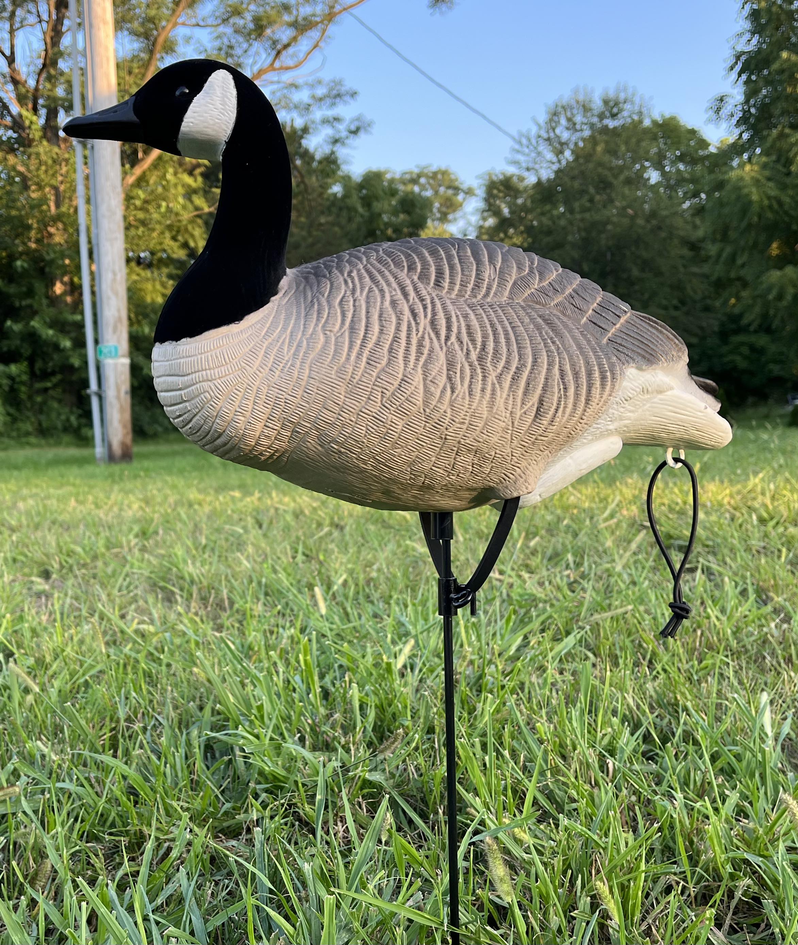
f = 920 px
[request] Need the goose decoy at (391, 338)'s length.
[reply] 66.0cm
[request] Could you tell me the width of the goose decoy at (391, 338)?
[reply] 25.2cm
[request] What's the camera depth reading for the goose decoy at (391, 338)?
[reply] 82.8cm
